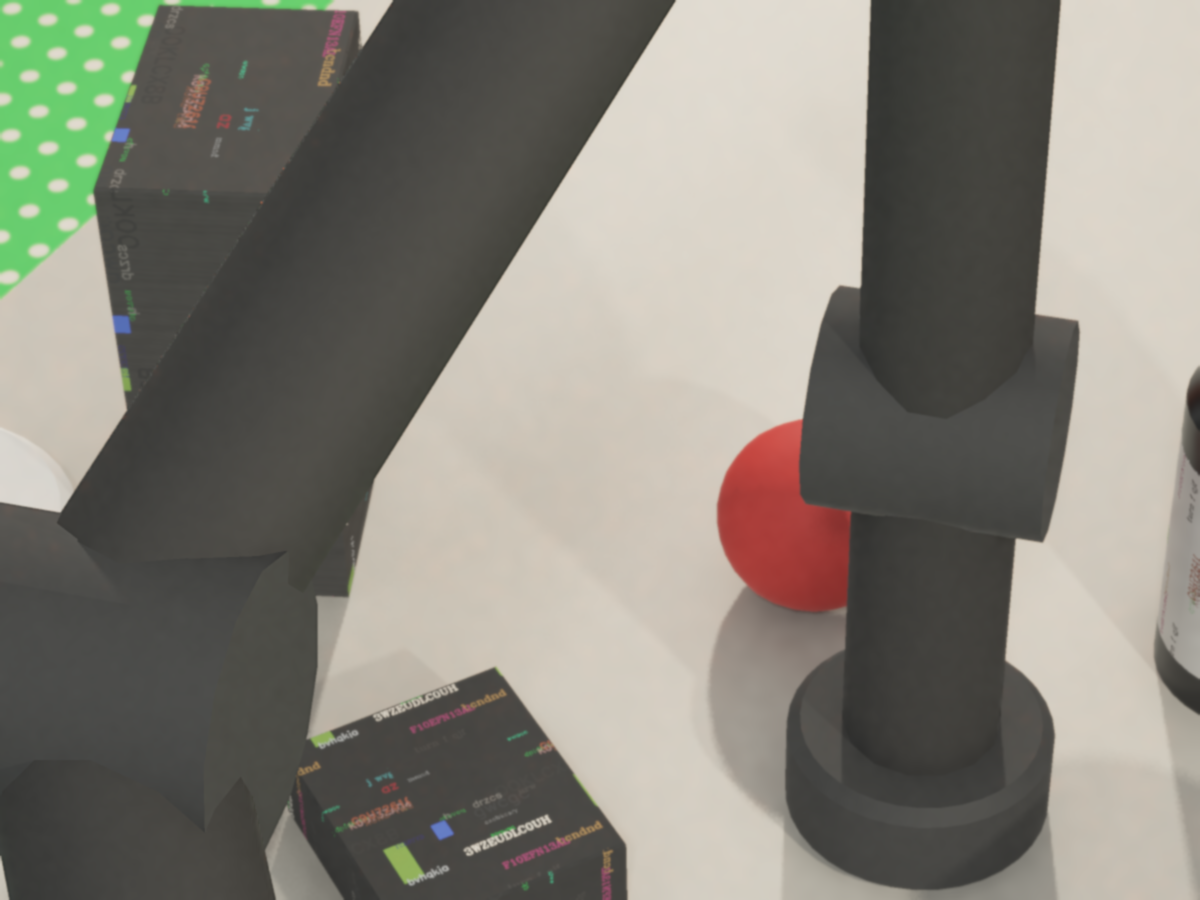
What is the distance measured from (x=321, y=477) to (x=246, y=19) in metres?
0.45

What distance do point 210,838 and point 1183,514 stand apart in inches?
18.30

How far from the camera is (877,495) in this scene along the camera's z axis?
0.85m

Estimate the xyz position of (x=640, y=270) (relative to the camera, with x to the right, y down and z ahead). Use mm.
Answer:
(15, -66, 1166)

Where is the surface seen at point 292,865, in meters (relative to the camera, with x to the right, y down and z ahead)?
(-0.092, 0.124, 0.949)

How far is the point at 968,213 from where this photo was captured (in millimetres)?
787

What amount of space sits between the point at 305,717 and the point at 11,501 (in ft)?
1.51

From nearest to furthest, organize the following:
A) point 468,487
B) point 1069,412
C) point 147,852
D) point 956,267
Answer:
point 147,852 < point 956,267 < point 1069,412 < point 468,487

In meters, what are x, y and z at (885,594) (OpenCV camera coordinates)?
(0.080, 0.040, 0.882)

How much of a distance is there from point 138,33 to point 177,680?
2248mm

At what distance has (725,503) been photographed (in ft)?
3.30

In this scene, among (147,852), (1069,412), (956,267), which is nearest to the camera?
(147,852)

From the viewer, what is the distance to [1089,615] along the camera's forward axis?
102.3 centimetres

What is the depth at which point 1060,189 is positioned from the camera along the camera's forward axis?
1198 millimetres

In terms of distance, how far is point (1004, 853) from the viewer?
93.1 cm

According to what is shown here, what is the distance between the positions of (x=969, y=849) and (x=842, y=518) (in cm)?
12.0

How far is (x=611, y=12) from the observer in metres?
0.60

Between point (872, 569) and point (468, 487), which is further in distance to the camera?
point (468, 487)

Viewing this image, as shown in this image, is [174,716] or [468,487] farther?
[468,487]

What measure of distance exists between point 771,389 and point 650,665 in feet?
0.47

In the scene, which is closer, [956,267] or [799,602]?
[956,267]

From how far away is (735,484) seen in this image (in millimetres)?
1004

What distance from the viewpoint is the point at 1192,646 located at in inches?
38.35
